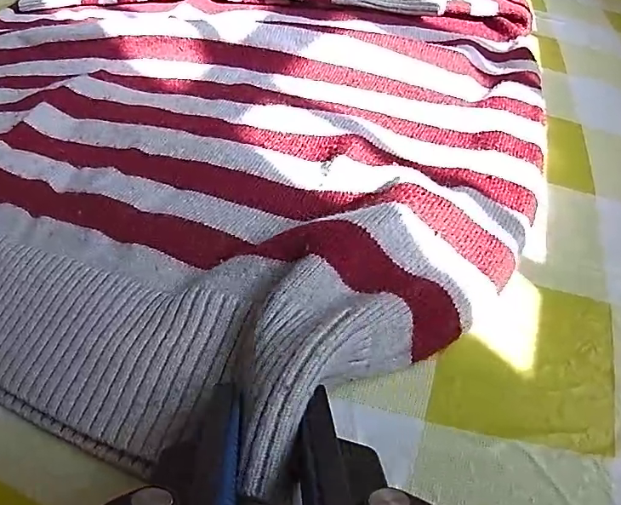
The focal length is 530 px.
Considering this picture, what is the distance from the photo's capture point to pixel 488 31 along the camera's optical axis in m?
0.289

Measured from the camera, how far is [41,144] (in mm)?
208

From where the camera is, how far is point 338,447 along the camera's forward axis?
98 mm

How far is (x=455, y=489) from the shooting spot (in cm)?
11.7

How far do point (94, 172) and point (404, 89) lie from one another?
0.143 m

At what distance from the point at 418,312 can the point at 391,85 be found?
0.134 m

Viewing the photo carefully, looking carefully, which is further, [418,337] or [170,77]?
[170,77]

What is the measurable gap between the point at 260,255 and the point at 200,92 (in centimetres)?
11.1

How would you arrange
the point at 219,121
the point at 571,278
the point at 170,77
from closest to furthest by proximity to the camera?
the point at 571,278 → the point at 219,121 → the point at 170,77

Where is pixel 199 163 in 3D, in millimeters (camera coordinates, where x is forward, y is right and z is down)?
(196, -42, -34)

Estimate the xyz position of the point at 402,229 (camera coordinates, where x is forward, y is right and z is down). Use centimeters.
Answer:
(16.3, 2.9, -0.7)

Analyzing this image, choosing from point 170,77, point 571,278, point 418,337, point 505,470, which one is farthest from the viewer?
point 170,77

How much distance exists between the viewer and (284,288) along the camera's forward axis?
0.143 meters

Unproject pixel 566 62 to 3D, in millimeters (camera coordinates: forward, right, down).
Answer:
(283, 160, -116)

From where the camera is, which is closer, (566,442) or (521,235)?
(566,442)

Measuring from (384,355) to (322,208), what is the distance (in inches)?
2.36

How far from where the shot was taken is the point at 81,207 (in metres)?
0.180

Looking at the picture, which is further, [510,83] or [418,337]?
[510,83]

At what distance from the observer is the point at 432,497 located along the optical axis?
11.6 centimetres

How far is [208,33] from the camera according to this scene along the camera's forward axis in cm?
28.0

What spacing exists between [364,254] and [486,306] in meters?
0.041

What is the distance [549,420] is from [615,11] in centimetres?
40.7

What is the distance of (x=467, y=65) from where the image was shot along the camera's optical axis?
25.2 cm
